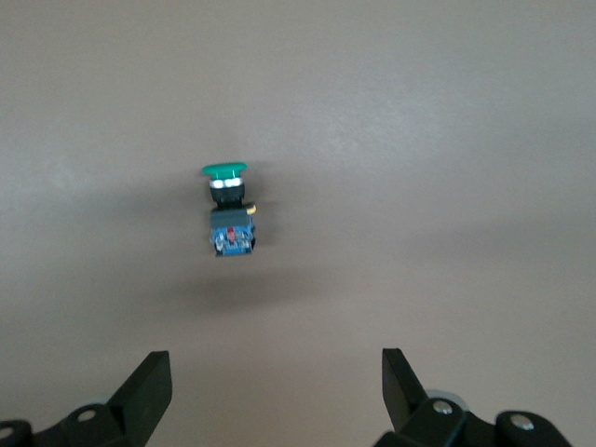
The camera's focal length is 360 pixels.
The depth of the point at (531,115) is 12.4 inches.
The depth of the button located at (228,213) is 11.7 inches.
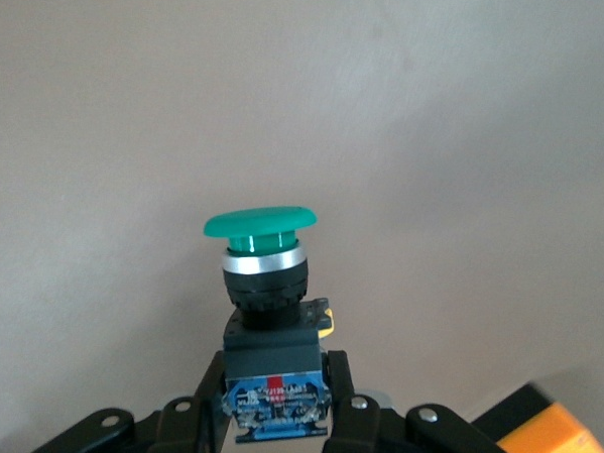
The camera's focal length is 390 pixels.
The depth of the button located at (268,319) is 5.2 inches.
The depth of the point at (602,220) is 12.1 inches.
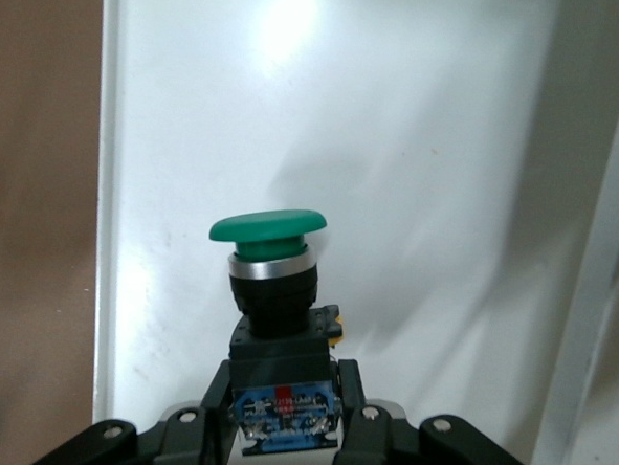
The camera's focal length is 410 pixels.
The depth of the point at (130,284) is 9.0 inches.
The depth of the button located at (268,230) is 5.0 inches.
